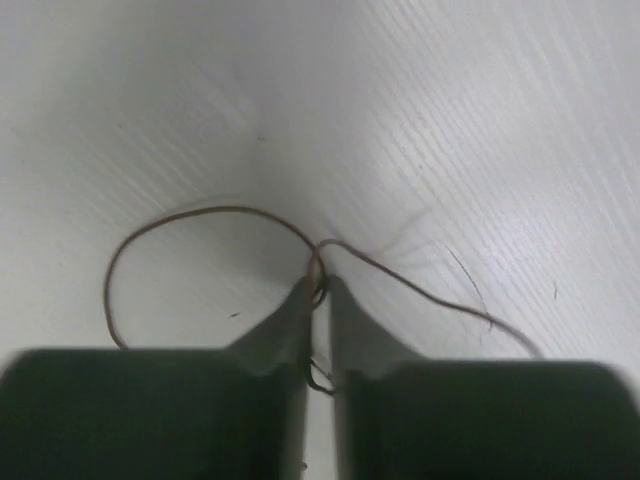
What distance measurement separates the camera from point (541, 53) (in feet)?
0.400

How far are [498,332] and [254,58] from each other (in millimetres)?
147

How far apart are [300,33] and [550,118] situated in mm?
87

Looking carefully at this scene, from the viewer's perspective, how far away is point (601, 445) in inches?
1.13

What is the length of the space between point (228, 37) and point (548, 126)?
0.358 ft

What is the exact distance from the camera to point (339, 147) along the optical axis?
0.438ft

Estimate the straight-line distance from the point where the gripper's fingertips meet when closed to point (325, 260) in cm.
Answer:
1.0

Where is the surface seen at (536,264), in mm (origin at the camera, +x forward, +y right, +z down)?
(155, 85, 10)

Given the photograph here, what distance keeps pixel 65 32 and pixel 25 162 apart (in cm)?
4.7

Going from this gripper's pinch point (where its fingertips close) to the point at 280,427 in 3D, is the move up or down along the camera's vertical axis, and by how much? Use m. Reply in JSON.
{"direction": "down", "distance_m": 0.018}

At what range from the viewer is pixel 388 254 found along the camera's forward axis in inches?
5.97

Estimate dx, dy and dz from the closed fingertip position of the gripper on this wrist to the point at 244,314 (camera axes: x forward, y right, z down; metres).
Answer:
(0.014, -0.032, 0.014)

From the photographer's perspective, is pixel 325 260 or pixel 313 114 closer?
pixel 313 114

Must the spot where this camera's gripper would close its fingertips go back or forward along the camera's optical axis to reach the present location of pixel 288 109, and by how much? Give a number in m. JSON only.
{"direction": "back", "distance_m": 0.021}

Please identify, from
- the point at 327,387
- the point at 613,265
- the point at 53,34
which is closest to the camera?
the point at 53,34

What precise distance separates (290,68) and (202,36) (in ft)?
0.093

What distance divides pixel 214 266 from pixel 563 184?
0.134m

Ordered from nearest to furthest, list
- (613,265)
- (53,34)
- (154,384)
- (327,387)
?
(154,384) < (53,34) < (613,265) < (327,387)

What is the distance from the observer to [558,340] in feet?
0.569

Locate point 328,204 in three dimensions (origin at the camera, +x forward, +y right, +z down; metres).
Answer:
(0.142, 0.002, -0.013)

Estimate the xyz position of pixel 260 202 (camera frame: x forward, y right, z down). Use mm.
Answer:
(141, -23, -13)

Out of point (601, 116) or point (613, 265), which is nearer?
point (601, 116)

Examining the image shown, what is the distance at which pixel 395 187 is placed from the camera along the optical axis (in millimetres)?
140

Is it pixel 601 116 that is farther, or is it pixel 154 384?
pixel 601 116

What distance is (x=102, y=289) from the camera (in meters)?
0.158

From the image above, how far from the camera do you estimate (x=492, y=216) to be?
14.5 centimetres

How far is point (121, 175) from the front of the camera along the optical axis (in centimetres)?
13.7
